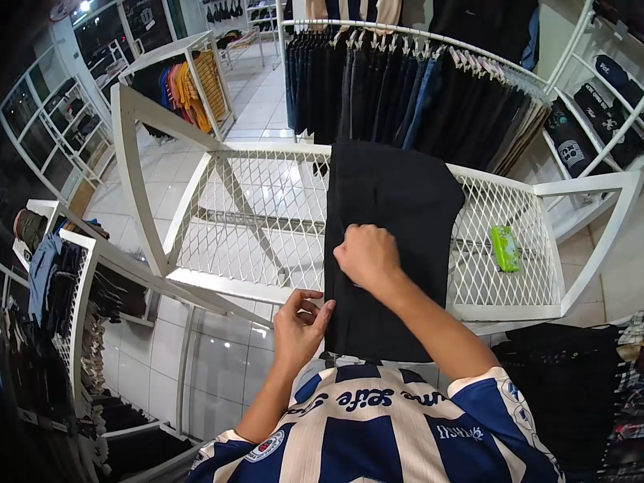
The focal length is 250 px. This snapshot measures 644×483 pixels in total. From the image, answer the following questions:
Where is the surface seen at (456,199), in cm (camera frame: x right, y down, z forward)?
(30.1, -9.6, 49.4)

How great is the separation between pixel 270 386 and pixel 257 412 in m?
0.063

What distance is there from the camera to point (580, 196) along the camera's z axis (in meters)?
0.938

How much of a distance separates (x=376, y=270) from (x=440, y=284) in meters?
0.163

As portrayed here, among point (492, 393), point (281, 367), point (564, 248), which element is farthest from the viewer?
point (564, 248)

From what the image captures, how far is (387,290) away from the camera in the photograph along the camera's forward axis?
0.322m

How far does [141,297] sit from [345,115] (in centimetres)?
174.5

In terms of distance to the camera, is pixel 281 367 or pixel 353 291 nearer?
pixel 281 367

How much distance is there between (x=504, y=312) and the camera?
1.280 ft

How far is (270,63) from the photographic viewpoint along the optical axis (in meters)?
2.981

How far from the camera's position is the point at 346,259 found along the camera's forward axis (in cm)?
37.5

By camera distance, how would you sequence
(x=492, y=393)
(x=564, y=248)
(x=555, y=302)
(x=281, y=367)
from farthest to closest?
(x=564, y=248), (x=555, y=302), (x=281, y=367), (x=492, y=393)

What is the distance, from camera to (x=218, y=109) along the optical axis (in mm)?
2052

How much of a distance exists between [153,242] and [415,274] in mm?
525

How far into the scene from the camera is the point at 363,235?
1.171 ft

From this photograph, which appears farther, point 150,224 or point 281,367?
point 150,224

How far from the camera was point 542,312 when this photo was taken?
1.240ft

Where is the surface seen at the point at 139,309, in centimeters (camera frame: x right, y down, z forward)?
(-129.2, 46.3, 133.0)

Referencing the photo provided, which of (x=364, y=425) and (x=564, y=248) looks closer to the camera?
(x=364, y=425)

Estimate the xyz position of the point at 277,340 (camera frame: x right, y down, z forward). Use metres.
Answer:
(-0.073, 0.155, 0.365)

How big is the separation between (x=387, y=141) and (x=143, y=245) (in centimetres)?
132.2

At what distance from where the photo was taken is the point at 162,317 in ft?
4.859

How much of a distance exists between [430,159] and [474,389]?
520mm
